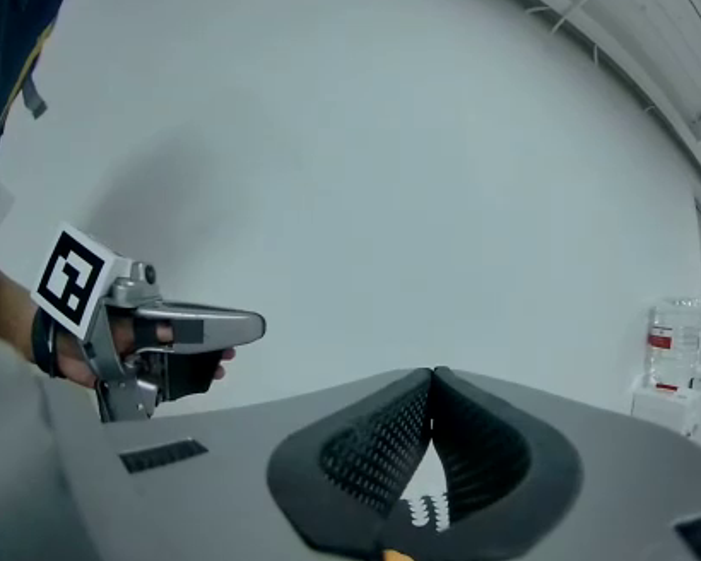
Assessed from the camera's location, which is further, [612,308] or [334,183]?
[612,308]

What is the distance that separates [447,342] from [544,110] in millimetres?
1003

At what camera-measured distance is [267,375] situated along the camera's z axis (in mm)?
601

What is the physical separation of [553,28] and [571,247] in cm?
134.3

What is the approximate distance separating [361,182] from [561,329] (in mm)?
811

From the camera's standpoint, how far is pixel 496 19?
690mm

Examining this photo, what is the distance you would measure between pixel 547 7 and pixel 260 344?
6.531ft

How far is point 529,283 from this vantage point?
0.682m

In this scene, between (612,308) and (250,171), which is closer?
(250,171)

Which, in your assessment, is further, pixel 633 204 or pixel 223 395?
pixel 633 204

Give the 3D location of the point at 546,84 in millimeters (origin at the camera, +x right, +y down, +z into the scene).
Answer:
(817, -861, 712)

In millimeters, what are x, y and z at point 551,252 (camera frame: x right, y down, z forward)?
(666, -76, 694)

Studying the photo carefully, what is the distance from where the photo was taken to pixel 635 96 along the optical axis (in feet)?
2.676

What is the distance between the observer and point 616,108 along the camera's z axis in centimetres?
77.8

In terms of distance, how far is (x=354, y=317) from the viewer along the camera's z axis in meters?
0.624

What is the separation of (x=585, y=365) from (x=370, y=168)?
1.035m

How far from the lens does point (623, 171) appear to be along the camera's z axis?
767mm

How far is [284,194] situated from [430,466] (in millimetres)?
802

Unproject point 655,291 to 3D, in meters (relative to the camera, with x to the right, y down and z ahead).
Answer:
(1.575, 0.149, 0.782)

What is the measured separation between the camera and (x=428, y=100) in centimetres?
64.9

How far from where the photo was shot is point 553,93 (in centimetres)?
71.5
